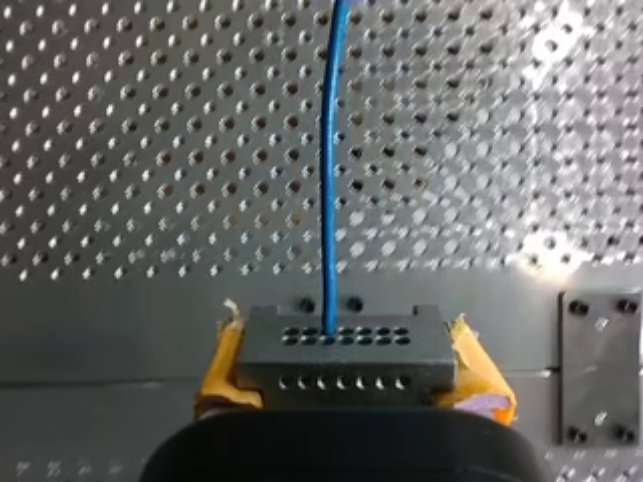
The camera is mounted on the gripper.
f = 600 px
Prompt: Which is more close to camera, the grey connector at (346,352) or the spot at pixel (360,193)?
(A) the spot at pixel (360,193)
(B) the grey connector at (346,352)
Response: (B)

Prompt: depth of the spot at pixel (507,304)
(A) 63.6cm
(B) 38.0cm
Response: (B)

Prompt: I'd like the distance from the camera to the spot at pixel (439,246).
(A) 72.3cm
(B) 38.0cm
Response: (B)

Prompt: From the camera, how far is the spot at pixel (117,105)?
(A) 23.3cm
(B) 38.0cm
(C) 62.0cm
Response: (B)

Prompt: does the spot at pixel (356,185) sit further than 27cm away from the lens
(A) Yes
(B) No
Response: (A)

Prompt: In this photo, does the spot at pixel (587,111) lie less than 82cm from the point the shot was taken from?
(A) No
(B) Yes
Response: (B)

